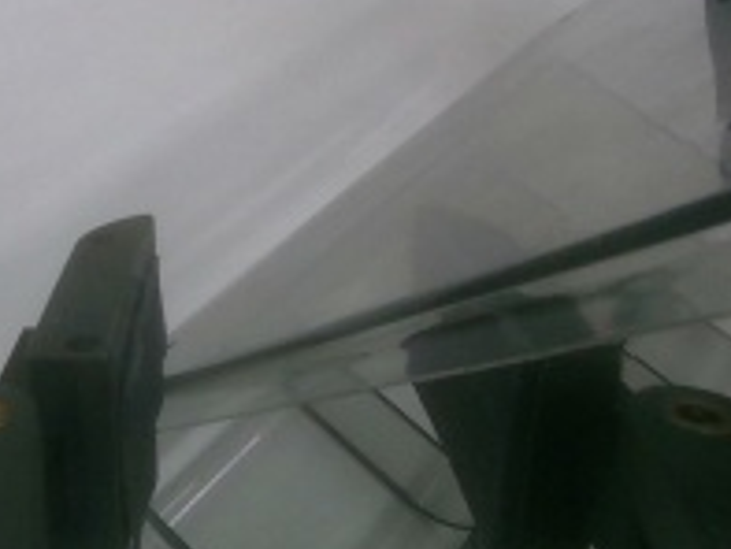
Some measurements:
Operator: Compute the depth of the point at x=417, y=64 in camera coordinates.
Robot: About 30.2 cm from the camera.
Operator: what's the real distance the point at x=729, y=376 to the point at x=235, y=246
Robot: Around 14.8 cm, point to point.
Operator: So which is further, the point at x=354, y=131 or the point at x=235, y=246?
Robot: The point at x=354, y=131 is deeper.
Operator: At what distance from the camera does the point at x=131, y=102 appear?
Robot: It's about 24.2 cm away.
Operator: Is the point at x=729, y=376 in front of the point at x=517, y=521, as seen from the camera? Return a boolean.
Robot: false
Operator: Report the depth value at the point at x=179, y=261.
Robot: Depth: 21.4 cm.
